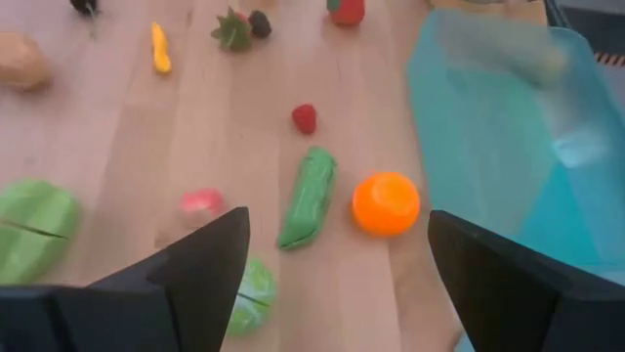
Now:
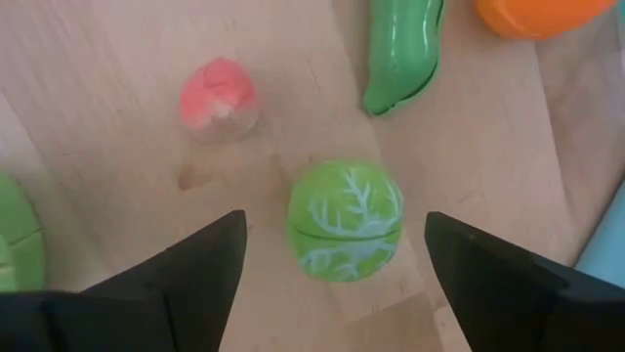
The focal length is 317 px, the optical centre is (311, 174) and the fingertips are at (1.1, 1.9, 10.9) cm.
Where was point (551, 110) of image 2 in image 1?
[395, 287]
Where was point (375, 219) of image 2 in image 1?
[250, 286]
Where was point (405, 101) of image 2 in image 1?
[296, 242]
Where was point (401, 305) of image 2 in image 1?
out of view
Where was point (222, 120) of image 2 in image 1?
[199, 210]
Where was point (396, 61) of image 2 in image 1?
[296, 217]
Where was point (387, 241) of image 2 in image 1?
[255, 306]
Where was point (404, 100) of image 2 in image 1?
[296, 242]
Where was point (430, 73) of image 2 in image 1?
[311, 231]
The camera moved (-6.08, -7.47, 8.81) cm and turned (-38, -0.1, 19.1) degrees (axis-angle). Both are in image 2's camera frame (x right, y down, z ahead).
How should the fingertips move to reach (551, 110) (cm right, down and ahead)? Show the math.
In image 1: (395, 287)
Lens distortion: small
Corrected for the turn = (395, 287) rotated by (38, 0.1, -19.1) degrees = (394, 37)
Disparity in x = 394 - 551 = -157 px
Pixels from centre = 394 - 311 = 83 px
Depth = (focal length * move right - pixels from centre * move ahead) / disparity = (317 * (-6.08) - 83 * 8.81) / (-157) = (-1927.36 - 731.23) / (-157) = -2658.59 / (-157) = 16.9 cm
Right of the camera = (x - centre x) * depth / focal length = (551 - 311) * 16.9 / 317 = 12.8 cm
Down from the camera = (y - centre y) * depth / focal length = (110 - 174) * 16.9 / 317 = -3.4 cm
From the fingertips = (right, down, depth) - fingertips = (12.8, -3.4, 16.9) - (1.1, 1.9, 10.9) = (11.7, -5.3, 6.0) cm
Between the fingers? no
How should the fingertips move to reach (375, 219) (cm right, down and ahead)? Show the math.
In image 1: (250, 286)
Lens distortion: small
Corrected for the turn = (250, 286) rotated by (38, 0.1, -19.1) degrees = (256, 86)
Disparity in y = 86 - 219 = -133 px
Pixels from centre = 86 - 174 = -88 px
Depth = (focal length * move down - pixels from centre * move ahead) / disparity = (317 * (-7.47) - (-88) * 8.81) / (-133) = (-2367.99 - (-775.28)) / (-133) = -1592.71 / (-133) = 12.0 cm
Right of the camera = (x - centre x) * depth / focal length = (375 - 311) * 12.0 / 317 = 2.4 cm
Down from the camera = (y - centre y) * depth / focal length = (219 - 174) * 12.0 / 317 = 1.7 cm
From the fingertips = (right, down, depth) - fingertips = (2.4, 1.7, 12.0) - (1.1, 1.9, 10.9) = (1.3, -0.2, 1.1) cm
Between the fingers? maybe
